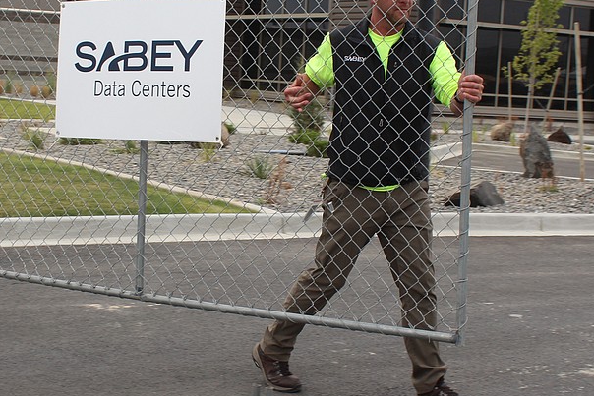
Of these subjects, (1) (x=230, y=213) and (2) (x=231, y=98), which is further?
(1) (x=230, y=213)

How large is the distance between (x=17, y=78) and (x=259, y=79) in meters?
4.77

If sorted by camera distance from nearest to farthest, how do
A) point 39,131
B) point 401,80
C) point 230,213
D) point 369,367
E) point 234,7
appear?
point 401,80, point 369,367, point 234,7, point 230,213, point 39,131

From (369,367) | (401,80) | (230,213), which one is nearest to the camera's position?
(401,80)

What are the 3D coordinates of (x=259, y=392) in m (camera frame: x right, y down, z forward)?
(-0.16, 0.81, 3.96)

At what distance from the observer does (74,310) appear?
257 inches

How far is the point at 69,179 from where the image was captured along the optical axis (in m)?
11.9

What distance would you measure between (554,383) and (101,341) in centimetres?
266

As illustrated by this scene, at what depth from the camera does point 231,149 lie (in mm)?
14774

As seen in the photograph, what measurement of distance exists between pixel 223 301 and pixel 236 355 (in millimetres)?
1322

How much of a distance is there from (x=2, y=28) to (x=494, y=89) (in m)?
23.3

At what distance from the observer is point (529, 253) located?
9522 millimetres

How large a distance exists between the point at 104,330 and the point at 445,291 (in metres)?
3.21

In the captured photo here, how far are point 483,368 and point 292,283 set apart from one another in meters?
2.42

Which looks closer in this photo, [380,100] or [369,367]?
[380,100]

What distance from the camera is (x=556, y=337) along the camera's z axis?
6356mm

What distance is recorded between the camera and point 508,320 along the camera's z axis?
674 centimetres

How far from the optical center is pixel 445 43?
4542 millimetres

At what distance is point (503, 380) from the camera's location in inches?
213

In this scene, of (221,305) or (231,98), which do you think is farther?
(231,98)

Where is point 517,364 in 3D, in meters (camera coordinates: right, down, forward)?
(1.30, 0.98, 5.73)

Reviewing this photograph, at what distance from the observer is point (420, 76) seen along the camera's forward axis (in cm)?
452

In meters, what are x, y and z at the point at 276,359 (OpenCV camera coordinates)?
(-0.11, 0.85, 5.01)
